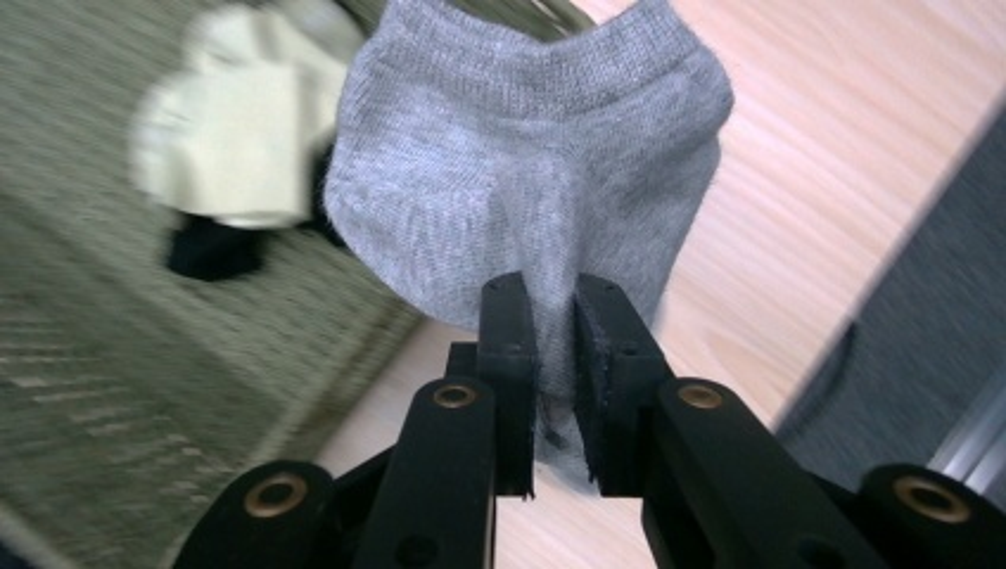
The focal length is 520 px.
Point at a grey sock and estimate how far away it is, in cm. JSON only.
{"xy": [535, 152], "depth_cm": 10.0}
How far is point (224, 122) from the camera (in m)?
0.254
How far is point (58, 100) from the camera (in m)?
0.296
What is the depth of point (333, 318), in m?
0.288
